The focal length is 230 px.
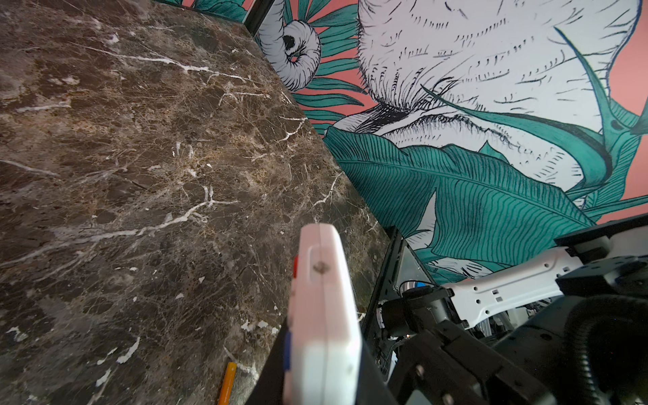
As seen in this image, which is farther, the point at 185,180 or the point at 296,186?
the point at 296,186

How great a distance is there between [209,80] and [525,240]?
32.46 inches

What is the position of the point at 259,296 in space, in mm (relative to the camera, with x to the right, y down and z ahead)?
(-92, 124, 326)

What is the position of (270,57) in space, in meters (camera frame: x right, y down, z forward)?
(-0.171, -0.429, 0.700)

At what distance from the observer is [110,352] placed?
20.4cm

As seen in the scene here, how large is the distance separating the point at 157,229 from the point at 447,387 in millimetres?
309

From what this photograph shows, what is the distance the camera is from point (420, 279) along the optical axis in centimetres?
69.6

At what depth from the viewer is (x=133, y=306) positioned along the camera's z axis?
0.227 m

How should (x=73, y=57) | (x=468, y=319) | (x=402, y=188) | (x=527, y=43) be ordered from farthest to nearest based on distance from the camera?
(x=402, y=188) → (x=527, y=43) → (x=468, y=319) → (x=73, y=57)

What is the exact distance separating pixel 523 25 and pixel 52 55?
30.15 inches

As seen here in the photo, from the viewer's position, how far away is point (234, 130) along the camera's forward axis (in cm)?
42.6

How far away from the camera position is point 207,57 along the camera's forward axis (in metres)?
0.455

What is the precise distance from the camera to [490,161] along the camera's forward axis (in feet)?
1.855

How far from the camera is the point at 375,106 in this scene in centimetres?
62.6

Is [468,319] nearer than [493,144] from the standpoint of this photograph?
Yes

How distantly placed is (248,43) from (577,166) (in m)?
0.820

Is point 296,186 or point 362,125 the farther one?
point 362,125

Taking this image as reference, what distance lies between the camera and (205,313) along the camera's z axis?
270mm

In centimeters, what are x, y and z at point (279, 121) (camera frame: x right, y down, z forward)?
(-10.7, -18.2, 54.0)

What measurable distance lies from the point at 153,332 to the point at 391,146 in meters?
0.619

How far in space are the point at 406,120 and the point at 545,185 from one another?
1.132 feet

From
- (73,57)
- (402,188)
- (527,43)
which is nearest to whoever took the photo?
(73,57)

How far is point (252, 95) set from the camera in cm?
50.9
